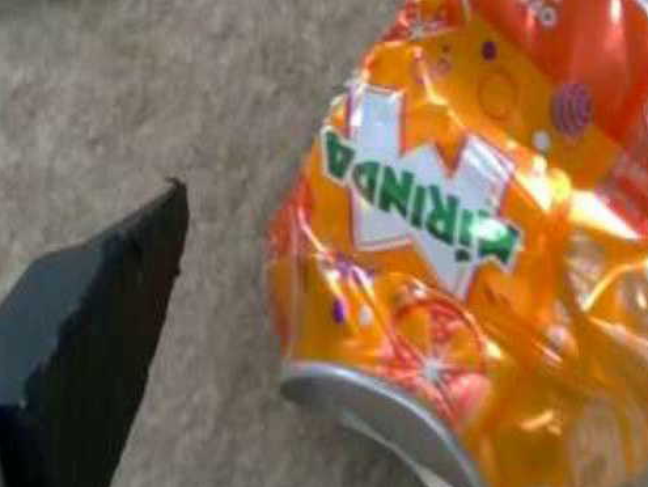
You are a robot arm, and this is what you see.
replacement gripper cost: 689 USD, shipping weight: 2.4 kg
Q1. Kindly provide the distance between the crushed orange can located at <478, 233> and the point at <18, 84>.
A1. 0.132 m.

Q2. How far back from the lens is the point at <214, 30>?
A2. 0.193 m.

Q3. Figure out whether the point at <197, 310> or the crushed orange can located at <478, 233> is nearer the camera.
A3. The crushed orange can located at <478, 233>.

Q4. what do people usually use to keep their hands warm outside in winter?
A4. Gloves or mittens

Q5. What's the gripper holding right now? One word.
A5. Nothing

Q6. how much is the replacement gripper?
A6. 689 USD

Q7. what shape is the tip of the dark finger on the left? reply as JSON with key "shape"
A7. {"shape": "pointed"}

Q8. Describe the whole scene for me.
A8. A crumpled orange Mirinda can lies on a greyish-beige, carpet-like surface, on the right side of the view. A dark, pointed gripper finger comes in from the left, with a gap between it and the can.

